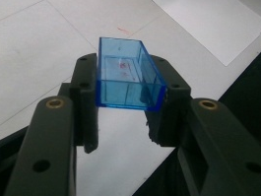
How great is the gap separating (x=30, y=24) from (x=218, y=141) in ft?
0.67

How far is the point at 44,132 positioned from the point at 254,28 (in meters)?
0.30

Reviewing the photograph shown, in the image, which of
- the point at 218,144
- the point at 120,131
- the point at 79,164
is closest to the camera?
the point at 218,144

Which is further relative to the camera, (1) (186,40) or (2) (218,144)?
(1) (186,40)

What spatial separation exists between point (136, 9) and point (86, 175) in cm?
18.7

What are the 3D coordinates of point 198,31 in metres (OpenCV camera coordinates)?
(0.078, -0.078, 0.256)

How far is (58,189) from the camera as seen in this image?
0.05 metres

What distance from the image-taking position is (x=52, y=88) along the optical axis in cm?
18.2

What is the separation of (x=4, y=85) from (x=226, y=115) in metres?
0.17

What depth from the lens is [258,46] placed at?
0.886 feet

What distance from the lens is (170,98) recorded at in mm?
87

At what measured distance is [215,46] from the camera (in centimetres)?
25.2

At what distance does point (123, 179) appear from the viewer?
168 mm

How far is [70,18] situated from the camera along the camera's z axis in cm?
21.8

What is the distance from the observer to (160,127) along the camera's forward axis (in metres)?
0.09

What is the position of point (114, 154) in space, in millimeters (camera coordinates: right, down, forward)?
(-13, 46, 174)

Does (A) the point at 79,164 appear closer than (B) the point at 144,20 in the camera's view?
Yes
